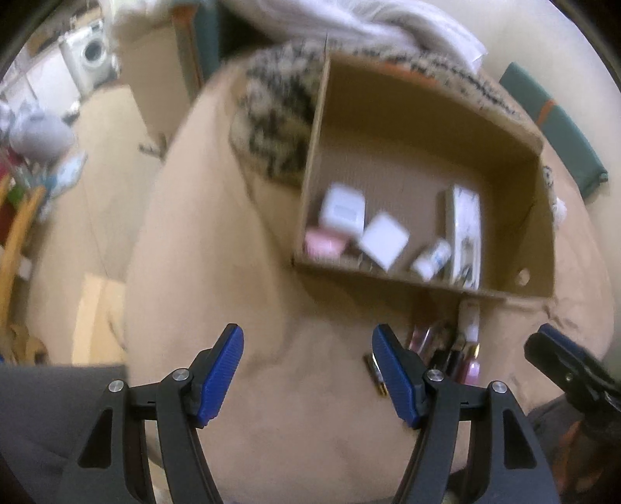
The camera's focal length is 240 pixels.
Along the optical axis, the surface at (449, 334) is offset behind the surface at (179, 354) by 3.5cm.
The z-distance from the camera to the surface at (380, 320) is 21.4cm.
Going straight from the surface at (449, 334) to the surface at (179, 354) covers 26.9cm.
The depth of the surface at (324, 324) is 20.7cm.
